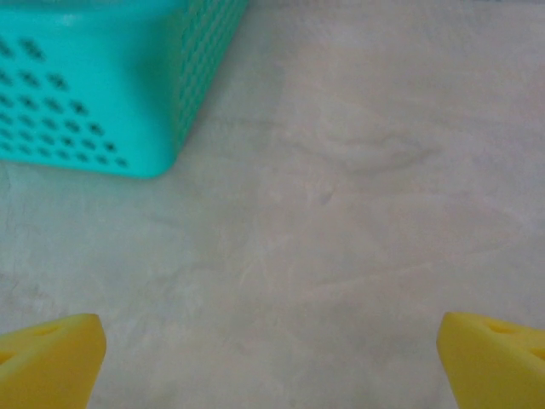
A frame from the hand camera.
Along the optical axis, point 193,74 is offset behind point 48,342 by 9.6 centimeters.
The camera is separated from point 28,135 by 15.4 centimeters.
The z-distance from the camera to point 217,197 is 18.1 centimeters.
